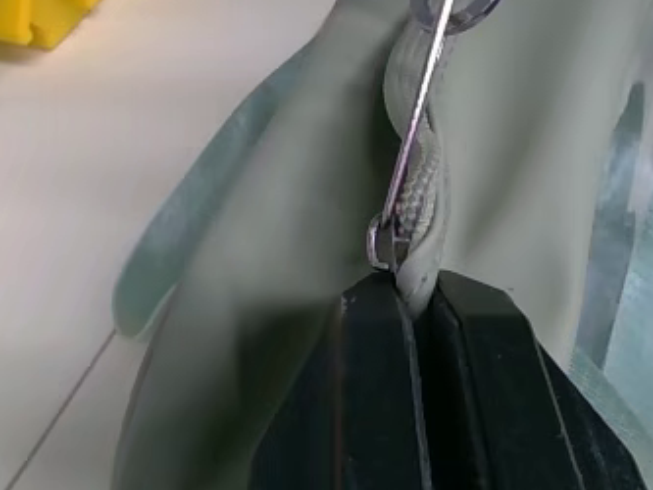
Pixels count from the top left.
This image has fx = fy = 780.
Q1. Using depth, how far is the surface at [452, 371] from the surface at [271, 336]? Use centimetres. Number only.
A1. 3.3

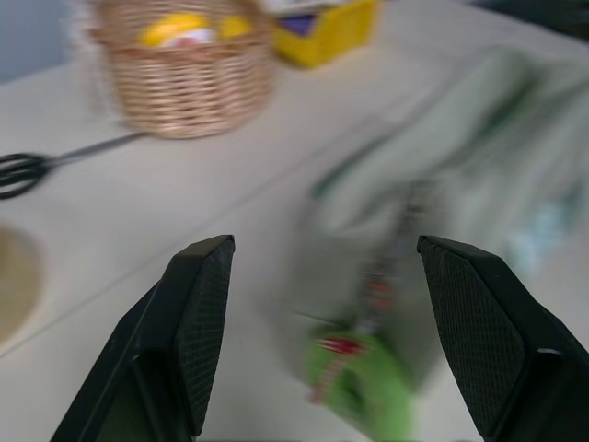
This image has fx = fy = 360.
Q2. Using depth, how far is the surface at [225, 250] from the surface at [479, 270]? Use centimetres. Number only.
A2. 5.9

